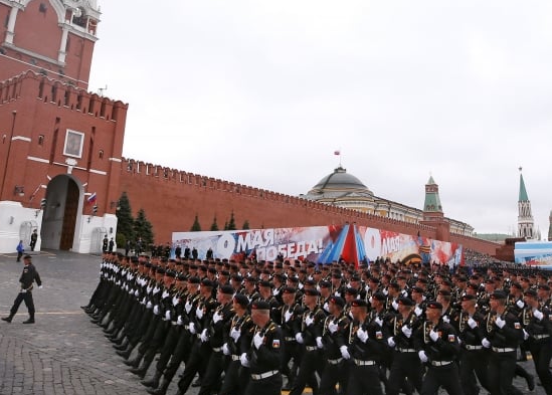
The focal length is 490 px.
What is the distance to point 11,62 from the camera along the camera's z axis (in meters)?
37.6

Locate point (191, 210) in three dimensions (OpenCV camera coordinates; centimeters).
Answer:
(-606, 82, 3706)

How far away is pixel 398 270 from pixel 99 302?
8414 millimetres

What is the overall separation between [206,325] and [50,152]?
1091 inches

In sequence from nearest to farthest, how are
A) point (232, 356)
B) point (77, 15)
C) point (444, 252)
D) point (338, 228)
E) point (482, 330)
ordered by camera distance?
1. point (232, 356)
2. point (482, 330)
3. point (338, 228)
4. point (444, 252)
5. point (77, 15)

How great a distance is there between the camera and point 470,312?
7197 mm

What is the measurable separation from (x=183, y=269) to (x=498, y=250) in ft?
177

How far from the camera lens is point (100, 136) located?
3344cm

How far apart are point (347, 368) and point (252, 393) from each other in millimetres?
1529

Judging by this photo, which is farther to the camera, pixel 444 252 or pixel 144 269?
pixel 444 252

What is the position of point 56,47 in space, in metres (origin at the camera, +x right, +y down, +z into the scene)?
(-18.00, -12.44, 40.89)

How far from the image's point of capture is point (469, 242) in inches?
2203

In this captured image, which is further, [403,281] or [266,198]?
[266,198]

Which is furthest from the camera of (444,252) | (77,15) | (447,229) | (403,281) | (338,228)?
(447,229)

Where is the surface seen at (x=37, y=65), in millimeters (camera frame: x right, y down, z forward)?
(-18647, -10459, 39274)

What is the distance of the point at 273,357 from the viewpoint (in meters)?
5.46

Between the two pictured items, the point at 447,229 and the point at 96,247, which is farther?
the point at 447,229

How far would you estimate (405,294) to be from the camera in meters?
7.85

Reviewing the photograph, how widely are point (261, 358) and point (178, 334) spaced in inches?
103

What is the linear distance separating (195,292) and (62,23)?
134ft

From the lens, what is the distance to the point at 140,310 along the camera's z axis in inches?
394

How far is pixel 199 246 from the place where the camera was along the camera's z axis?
21.9 m

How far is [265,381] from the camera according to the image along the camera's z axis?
17.7 ft
